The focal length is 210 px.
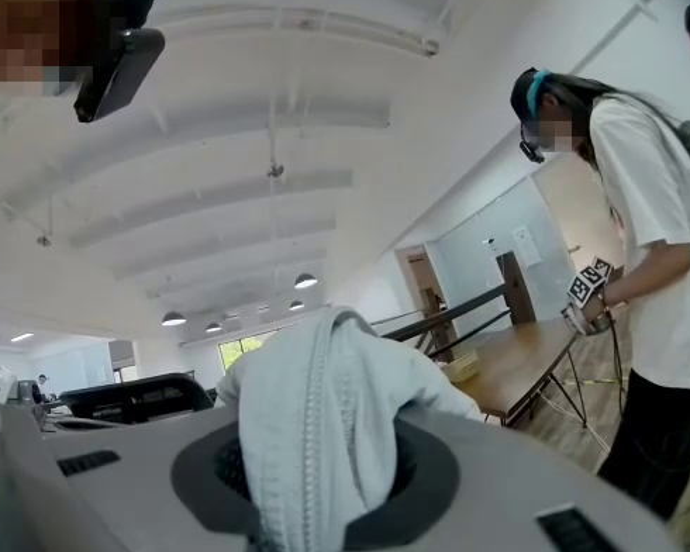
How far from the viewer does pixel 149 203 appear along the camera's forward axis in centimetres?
262.0

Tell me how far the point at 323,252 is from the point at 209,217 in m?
3.46

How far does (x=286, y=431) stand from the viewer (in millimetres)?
63

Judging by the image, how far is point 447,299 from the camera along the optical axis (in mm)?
4772

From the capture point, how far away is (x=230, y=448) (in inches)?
2.17

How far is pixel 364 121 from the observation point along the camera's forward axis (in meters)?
2.73

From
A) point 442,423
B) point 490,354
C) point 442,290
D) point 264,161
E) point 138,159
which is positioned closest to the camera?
point 442,423

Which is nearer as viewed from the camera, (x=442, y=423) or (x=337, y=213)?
(x=442, y=423)

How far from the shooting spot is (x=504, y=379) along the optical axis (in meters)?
0.78

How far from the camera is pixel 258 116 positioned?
7.266 ft

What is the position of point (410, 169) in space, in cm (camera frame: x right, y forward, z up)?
(96.0, 289.2, 152.7)

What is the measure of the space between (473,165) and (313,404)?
2.73 meters

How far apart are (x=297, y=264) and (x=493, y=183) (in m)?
5.11

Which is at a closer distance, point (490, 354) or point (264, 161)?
point (490, 354)

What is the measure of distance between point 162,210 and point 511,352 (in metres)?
4.81

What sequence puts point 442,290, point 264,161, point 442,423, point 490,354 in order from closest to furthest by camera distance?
point 442,423 → point 490,354 → point 264,161 → point 442,290

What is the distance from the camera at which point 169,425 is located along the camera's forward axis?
51mm

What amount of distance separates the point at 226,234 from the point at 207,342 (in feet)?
14.36

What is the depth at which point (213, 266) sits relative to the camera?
472.6cm

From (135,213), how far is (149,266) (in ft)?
5.23

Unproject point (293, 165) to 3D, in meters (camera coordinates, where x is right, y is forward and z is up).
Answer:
(-0.819, 3.277, 1.855)

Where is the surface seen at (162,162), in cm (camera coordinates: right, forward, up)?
(-245.2, 213.2, 162.6)

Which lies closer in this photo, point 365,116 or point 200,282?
point 365,116
